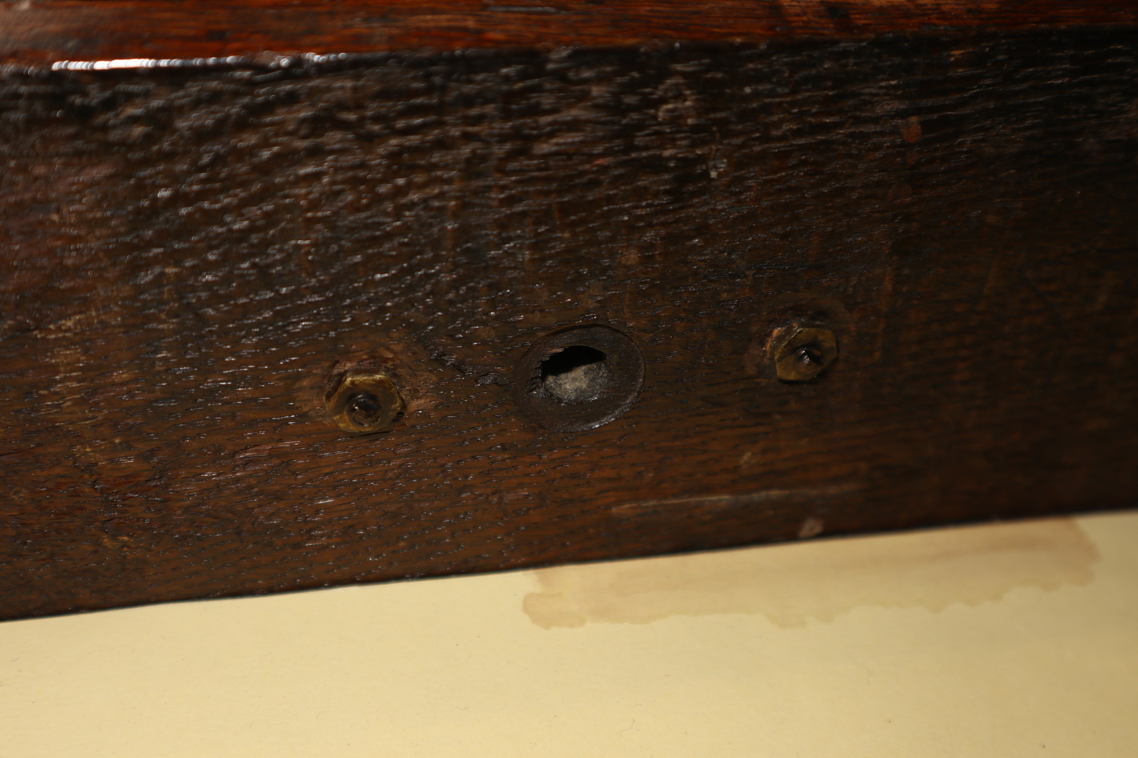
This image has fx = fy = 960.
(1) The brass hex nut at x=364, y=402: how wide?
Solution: 11 mm
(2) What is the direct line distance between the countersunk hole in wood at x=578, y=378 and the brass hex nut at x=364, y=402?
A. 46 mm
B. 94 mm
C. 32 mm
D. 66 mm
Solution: C.
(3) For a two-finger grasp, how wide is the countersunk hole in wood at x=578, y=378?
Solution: 20 mm
